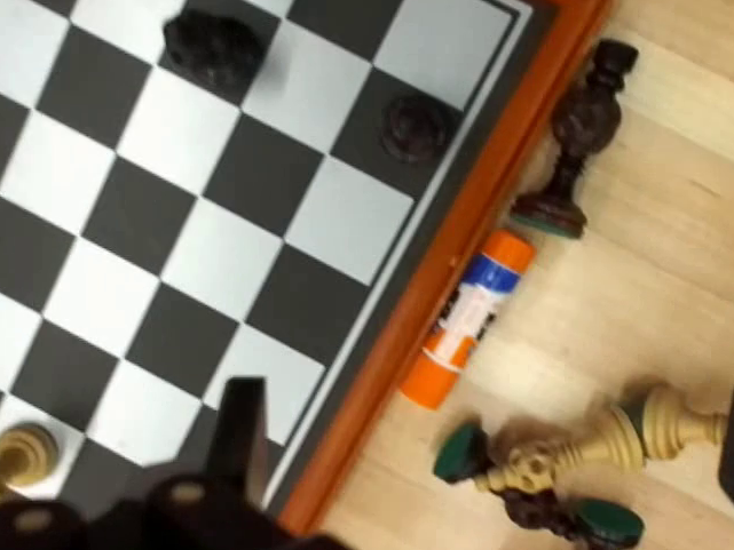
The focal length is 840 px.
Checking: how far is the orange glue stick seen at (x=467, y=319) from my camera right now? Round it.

About 0.34m from the camera.

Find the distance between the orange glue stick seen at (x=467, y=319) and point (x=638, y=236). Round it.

I'd say 0.08m.

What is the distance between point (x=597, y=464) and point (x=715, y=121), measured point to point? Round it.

I'd say 0.15m.

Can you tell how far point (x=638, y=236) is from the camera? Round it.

Approximately 0.35m.

